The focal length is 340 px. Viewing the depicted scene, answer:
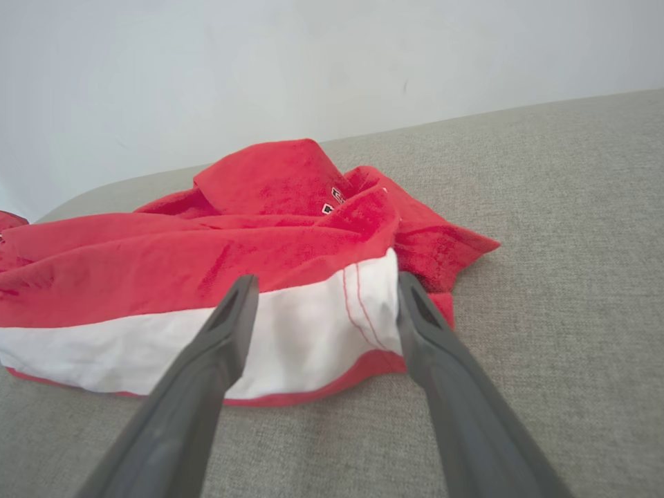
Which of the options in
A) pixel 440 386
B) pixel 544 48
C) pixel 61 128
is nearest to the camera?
pixel 440 386

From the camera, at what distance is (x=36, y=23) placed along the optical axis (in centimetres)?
62.7

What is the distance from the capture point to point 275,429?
13.6 cm

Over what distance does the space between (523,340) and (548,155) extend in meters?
0.15

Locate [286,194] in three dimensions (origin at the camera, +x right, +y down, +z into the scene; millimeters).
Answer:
(-24, -29, 189)

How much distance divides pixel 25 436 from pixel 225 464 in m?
0.14

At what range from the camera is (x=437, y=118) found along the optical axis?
0.52m

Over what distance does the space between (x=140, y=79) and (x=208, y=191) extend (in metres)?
0.57

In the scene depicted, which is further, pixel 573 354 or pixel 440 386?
pixel 573 354

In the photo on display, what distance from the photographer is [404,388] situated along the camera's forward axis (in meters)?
0.13

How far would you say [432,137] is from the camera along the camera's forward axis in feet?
1.04

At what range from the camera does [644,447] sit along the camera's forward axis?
0.09 m

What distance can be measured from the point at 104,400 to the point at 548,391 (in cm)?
21.3

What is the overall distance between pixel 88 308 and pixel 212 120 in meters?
0.53

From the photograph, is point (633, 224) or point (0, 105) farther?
point (0, 105)

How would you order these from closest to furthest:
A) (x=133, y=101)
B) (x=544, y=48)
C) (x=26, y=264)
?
(x=26, y=264), (x=544, y=48), (x=133, y=101)

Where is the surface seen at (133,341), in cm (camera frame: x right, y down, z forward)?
(-9.2, 4.3, 15.5)

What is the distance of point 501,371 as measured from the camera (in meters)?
0.12

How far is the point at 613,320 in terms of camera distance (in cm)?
12.6

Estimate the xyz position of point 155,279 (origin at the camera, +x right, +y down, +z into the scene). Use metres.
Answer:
(-0.084, 0.015, 0.162)

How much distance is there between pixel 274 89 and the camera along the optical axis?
0.57 metres

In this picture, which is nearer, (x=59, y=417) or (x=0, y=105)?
(x=59, y=417)

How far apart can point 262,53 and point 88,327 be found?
50.6 centimetres
